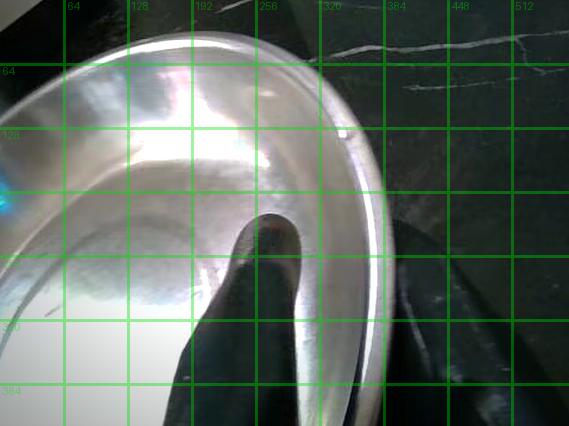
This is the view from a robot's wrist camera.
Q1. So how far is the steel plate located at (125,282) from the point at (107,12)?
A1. Taking depth into account, the steel plate located at (125,282) and the point at (107,12) are 27.6 cm apart.

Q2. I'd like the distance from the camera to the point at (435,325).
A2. The camera sees the point at (435,325) at a depth of 6.7 cm.

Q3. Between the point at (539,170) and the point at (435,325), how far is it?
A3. As the crow flies, the point at (435,325) to the point at (539,170) is 7.5 cm.

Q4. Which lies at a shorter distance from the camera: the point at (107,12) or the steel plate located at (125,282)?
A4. Of the point at (107,12) and the steel plate located at (125,282), nearest the camera position is the steel plate located at (125,282).

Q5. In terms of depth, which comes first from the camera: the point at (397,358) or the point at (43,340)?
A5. For the point at (397,358) versus the point at (43,340), closer to the camera is the point at (397,358).

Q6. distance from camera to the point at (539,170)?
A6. The z-distance from the camera to the point at (539,170) is 12.1 cm.

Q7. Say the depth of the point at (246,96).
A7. The camera depth at the point at (246,96) is 14.3 cm.

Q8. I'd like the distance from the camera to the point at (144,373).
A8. From the lens, the point at (144,373) is about 12.8 cm away.

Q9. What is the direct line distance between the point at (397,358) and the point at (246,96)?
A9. The segment joining the point at (397,358) and the point at (246,96) has a length of 9.5 cm.

